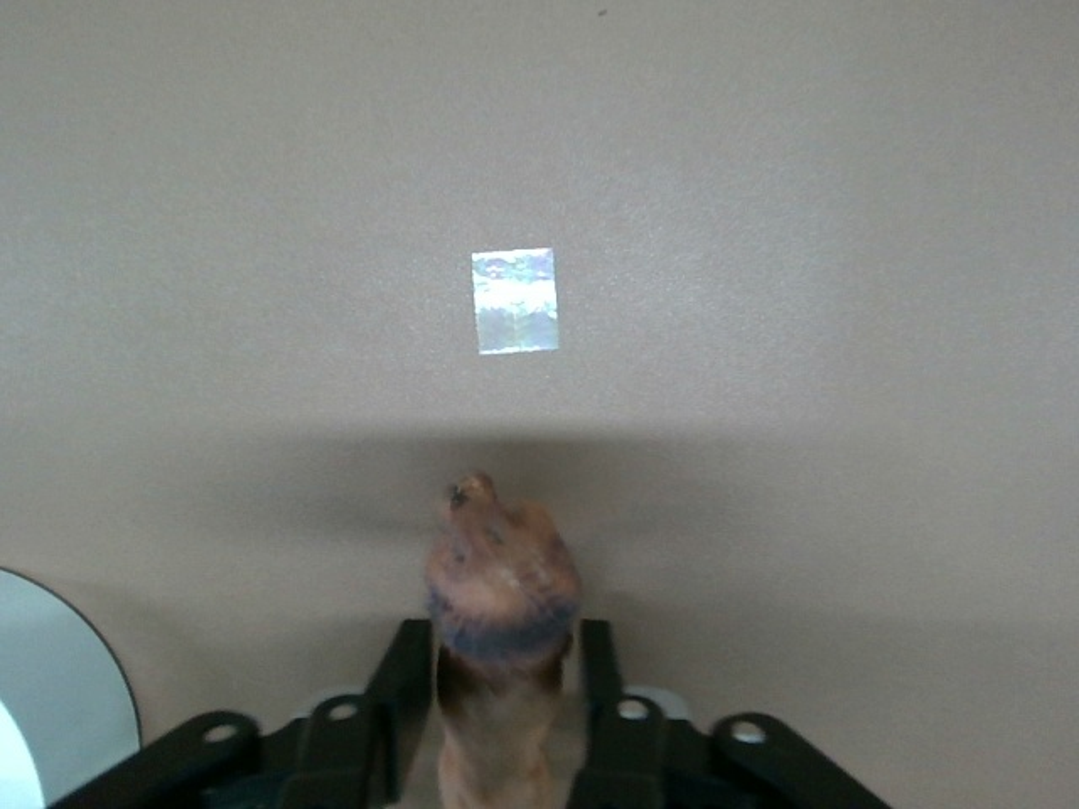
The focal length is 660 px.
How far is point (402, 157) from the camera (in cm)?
18.6
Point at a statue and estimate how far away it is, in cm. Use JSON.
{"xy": [504, 582], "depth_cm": 12.7}
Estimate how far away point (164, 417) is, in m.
0.191
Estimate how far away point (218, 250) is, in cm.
18.8
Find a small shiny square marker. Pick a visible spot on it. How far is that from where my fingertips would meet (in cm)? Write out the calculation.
Where the fingertips would meet: at (503, 658), depth ≈ 16.4 cm
Small shiny square marker: at (515, 302), depth ≈ 18.9 cm
Ahead = object depth - fingertip depth = 18.9 - 16.4 = 2.5 cm
Right of the fingertips ≈ 0.2 cm
Down from the fingertips ≈ -9.4 cm
Straight-line distance = sqrt(ahead^2 + right^2 + down^2) = sqrt(2.5^2 + 0.2^2 + (-9.4)^2) = 9.7 cm
